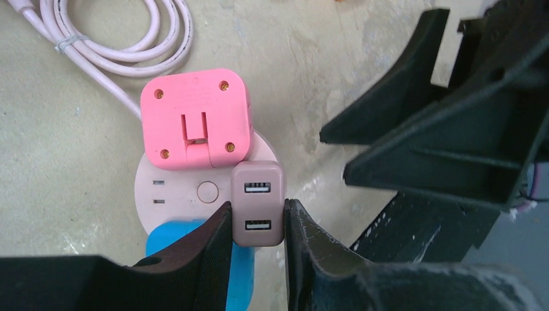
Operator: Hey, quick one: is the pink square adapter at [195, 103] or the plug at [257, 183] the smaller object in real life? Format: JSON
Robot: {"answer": "plug"}
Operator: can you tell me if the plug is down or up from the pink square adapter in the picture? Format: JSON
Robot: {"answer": "down"}
